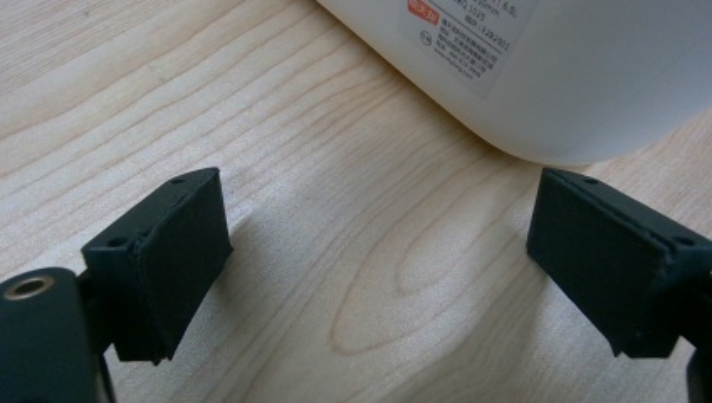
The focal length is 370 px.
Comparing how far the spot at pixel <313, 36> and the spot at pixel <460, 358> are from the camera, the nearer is the spot at pixel <460, 358>.
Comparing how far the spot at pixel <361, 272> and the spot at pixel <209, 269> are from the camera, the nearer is the spot at pixel <209, 269>.
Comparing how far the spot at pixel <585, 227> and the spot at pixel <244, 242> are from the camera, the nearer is the spot at pixel <585, 227>.
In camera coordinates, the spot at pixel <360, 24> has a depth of 11.5 centimeters.
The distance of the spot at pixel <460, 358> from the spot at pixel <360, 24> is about 10.5 centimeters.
